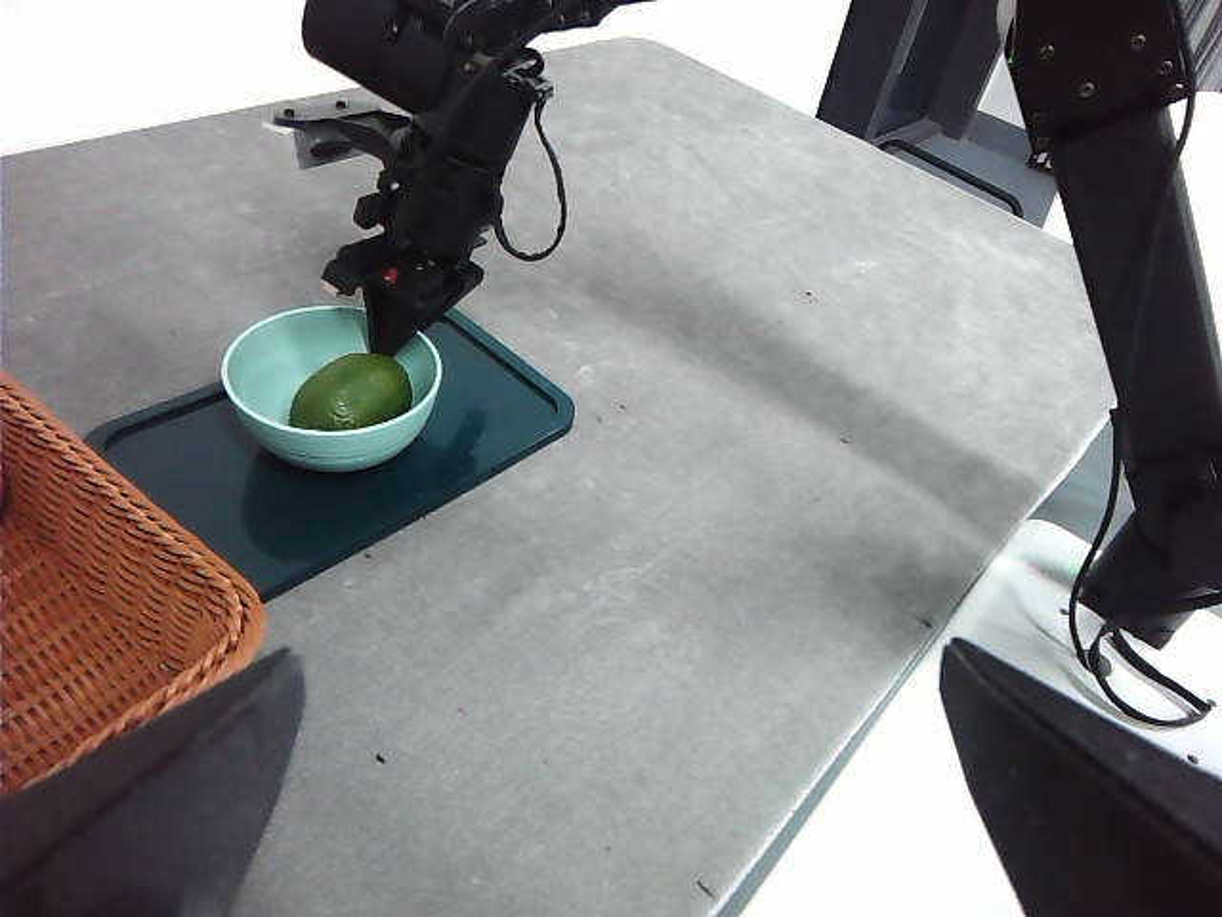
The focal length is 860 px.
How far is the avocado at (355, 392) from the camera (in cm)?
49.5
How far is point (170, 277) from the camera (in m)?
0.649
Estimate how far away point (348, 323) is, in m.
0.555
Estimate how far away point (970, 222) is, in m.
0.972
